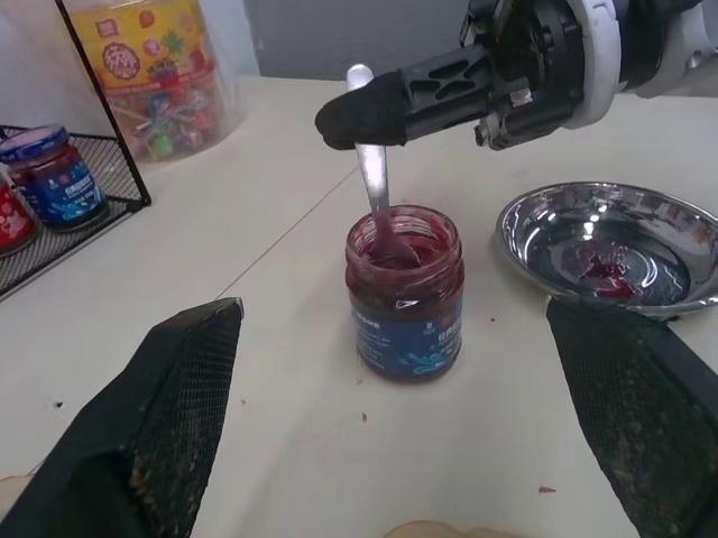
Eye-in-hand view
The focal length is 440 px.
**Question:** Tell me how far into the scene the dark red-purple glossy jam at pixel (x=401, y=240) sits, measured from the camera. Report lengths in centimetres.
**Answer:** 21.4 centimetres

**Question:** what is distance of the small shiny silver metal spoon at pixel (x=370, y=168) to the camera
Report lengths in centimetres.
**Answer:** 19.3 centimetres

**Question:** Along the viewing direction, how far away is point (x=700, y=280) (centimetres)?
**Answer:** 25.8 centimetres

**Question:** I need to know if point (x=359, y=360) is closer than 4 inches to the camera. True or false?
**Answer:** false

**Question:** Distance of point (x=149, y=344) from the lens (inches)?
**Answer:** 2.8 inches

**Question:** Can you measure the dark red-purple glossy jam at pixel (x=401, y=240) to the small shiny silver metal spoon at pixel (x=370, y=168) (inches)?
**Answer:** 1.5 inches

